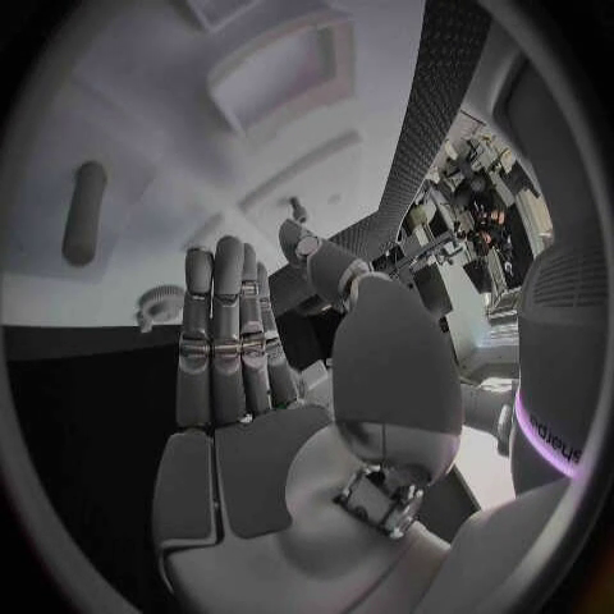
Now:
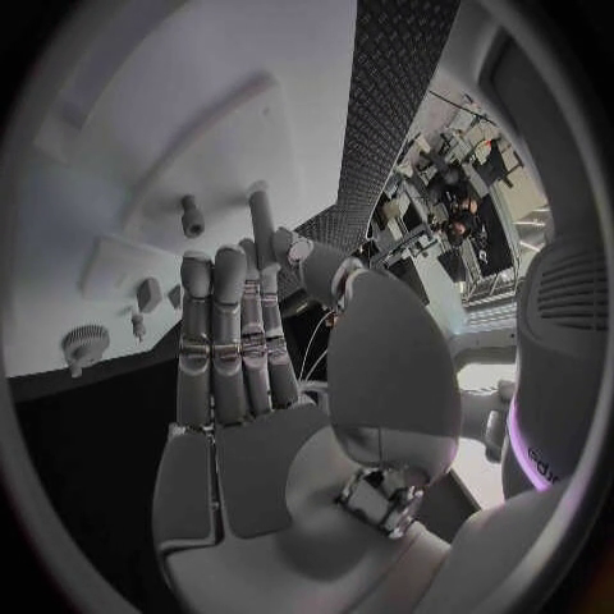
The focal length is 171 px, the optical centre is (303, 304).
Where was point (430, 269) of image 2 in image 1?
[455, 277]
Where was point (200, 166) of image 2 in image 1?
[308, 178]
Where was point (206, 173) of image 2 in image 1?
[310, 183]
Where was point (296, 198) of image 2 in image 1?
[352, 205]
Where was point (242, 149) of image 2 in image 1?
[333, 171]
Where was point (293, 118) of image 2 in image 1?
[363, 154]
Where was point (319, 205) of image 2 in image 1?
[365, 211]
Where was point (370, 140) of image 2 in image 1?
[407, 165]
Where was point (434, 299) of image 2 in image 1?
[457, 308]
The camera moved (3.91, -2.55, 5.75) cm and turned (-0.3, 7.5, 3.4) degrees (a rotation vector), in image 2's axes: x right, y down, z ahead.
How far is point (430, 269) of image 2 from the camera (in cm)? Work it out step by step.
Same point in image 1: (455, 277)
Lens distortion: too large to triangulate
Depth by eye ≈ 255.9 cm
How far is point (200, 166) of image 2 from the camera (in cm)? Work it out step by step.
Same point in image 1: (308, 178)
Lens distortion: too large to triangulate
Depth by eye ≈ 7.2 cm
